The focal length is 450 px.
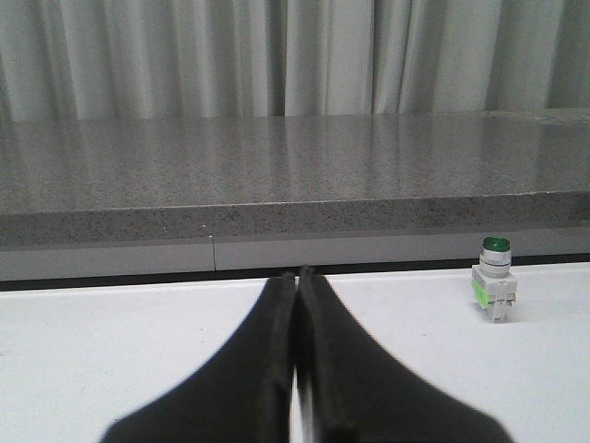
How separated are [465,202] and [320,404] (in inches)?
19.24

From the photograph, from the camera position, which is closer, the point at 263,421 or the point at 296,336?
the point at 263,421

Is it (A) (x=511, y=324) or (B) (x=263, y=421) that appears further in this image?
(A) (x=511, y=324)

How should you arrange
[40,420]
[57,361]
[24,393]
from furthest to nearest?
[57,361] > [24,393] > [40,420]

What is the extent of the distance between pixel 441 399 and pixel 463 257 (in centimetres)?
53.5

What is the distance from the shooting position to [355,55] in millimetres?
1054

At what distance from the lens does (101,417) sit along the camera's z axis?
1.143ft

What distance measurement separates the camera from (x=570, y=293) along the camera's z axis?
1.626 ft

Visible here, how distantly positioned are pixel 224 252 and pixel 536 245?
374mm

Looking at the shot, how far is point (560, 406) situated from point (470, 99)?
36.77 inches

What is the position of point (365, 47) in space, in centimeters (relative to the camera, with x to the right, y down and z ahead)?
(16.1, -35.4, 104.9)

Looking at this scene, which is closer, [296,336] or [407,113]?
[296,336]

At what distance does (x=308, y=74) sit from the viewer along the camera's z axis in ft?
3.571

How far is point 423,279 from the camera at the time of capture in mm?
533

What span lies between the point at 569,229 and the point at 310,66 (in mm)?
707

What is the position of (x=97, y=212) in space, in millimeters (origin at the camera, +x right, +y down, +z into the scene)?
(-219, 13, 502)

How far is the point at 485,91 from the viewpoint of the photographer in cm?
113.3

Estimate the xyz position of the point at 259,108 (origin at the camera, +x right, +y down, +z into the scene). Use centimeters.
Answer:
(-8.8, -22.5, 109.8)

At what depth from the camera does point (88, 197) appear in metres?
0.545

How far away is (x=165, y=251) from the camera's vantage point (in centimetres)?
53.4

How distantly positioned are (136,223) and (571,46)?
1137mm

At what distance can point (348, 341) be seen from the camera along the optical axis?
84 mm

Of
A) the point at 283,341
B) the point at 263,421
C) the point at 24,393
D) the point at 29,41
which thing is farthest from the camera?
the point at 29,41
